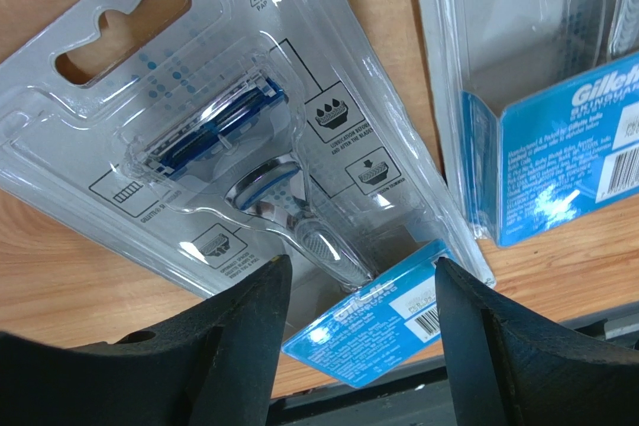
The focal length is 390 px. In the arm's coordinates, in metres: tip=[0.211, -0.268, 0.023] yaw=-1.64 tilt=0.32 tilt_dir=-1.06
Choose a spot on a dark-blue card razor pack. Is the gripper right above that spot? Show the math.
Dark-blue card razor pack: at (574, 80)
Spot straight below the gripper: (361, 261)
Offset right in the picture ≈ 0.061 m
Offset up in the picture ≈ 0.069 m
Picture right, in the arm's axes = (cos(yaw), sin(yaw)) = (cos(-1.64), sin(-1.64)) = (-0.069, -0.998)
Picture up, in the arm's axes = (-sin(yaw), cos(yaw)) = (0.998, -0.069)
Move = offset right * picture right + offset up * picture up = 0.061 * (-0.069, -0.998) + 0.069 * (0.998, -0.069) = (0.065, -0.066) m
Target = tip + move = (0.211, -0.268) + (0.065, -0.066) = (0.276, -0.334) m
Length of the move = sqrt(0.065^2 + (-0.066)^2) = 0.093 m
Lined up (within 0.02 m)? 0.093 >= 0.02, so no
